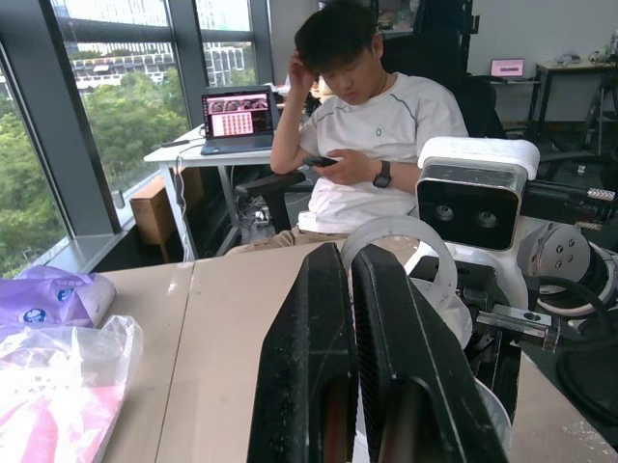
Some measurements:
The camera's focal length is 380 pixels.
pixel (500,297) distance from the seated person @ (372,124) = 91 cm
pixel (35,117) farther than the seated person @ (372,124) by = 16 cm
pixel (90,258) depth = 119 cm
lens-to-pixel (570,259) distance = 26 cm
